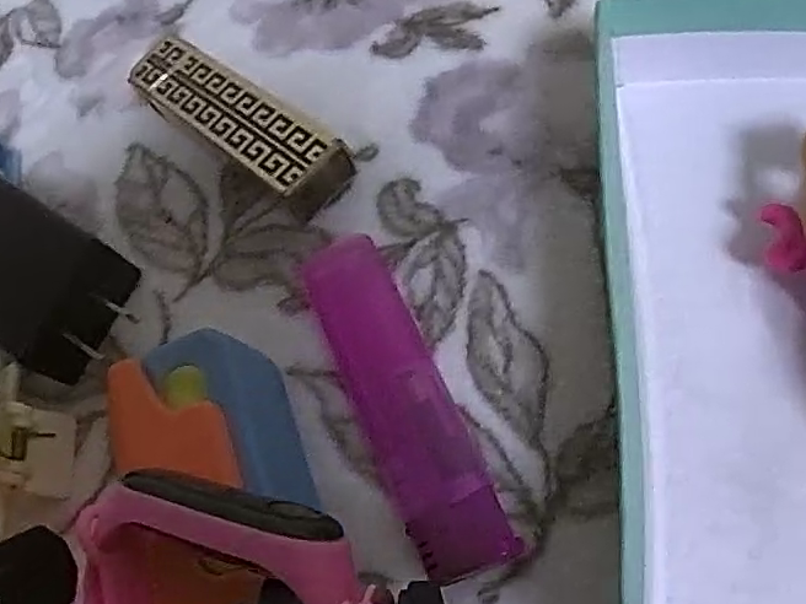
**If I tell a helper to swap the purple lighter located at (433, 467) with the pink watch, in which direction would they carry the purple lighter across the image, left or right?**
left

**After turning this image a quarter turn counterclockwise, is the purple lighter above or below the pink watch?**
above

